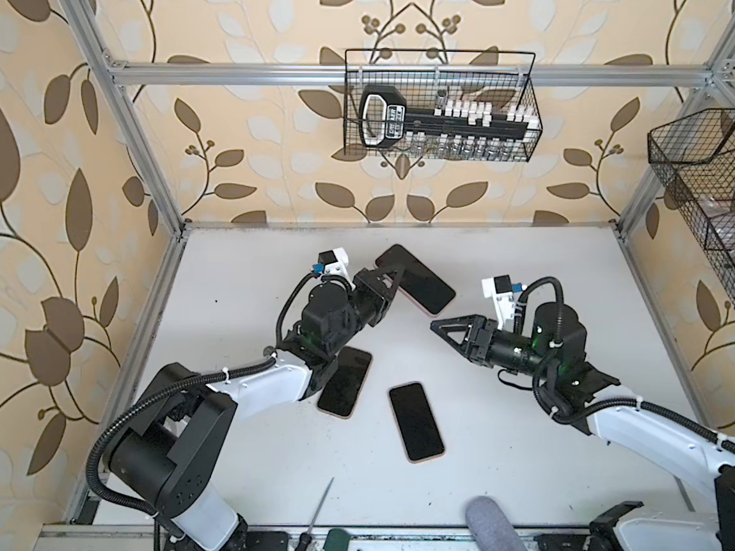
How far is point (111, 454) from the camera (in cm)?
47.1
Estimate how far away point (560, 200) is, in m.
1.196
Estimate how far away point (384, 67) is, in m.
0.926
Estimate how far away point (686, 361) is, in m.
1.028
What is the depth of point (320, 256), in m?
0.811
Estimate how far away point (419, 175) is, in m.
1.141
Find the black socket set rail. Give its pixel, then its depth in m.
(386, 119), 0.852 m
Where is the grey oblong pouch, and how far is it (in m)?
(502, 543), 0.733 m
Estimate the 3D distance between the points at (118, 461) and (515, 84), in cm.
90.2
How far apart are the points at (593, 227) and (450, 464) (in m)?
0.734
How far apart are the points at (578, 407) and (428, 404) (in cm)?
34.9
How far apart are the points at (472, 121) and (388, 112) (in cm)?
14.9
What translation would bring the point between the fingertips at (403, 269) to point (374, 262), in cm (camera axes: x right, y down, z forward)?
-5.1, -1.1, -0.8
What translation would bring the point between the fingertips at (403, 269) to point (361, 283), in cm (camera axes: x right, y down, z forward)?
-7.3, 2.3, -7.7
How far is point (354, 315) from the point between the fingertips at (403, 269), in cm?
14.2
